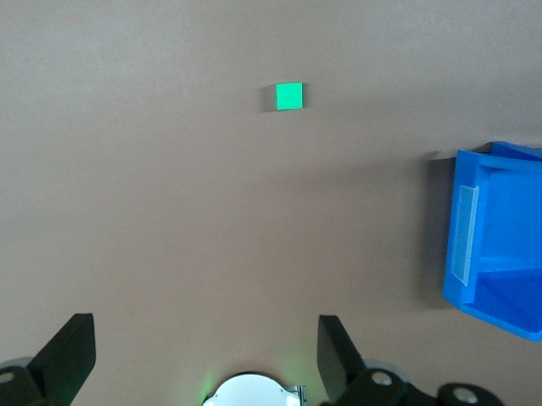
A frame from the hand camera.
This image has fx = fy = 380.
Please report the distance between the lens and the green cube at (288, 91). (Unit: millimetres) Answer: Approx. 522 millimetres.
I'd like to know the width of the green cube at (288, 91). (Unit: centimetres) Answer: Approx. 3.6 centimetres.
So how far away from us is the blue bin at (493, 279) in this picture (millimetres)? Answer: Approx. 603 millimetres.
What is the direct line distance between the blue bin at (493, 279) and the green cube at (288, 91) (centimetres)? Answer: Approx. 44.8 centimetres.
